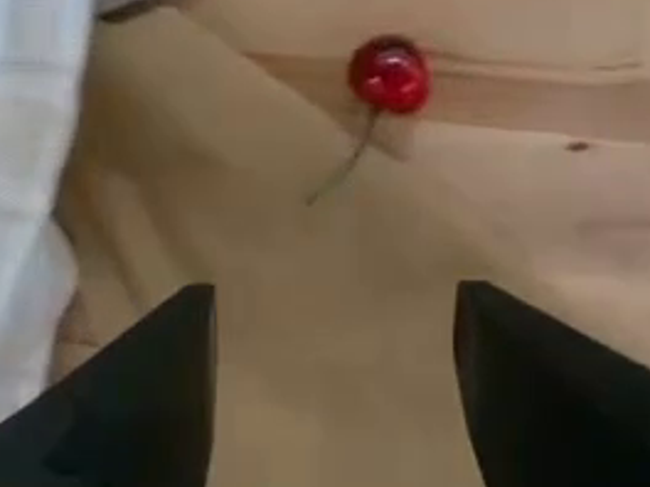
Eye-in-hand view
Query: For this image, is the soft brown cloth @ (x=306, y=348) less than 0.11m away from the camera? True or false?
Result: false
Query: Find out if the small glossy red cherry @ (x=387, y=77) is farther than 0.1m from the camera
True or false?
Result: true
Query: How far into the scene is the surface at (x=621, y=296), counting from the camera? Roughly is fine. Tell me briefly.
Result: That's 0.26m.
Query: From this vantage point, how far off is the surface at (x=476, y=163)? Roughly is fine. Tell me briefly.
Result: Roughly 0.25m.
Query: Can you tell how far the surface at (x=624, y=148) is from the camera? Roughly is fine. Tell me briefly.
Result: 0.25m, roughly.
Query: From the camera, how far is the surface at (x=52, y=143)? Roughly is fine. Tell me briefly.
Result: 0.19m, roughly.
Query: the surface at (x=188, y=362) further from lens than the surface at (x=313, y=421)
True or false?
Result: false
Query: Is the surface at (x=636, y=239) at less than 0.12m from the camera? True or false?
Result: false
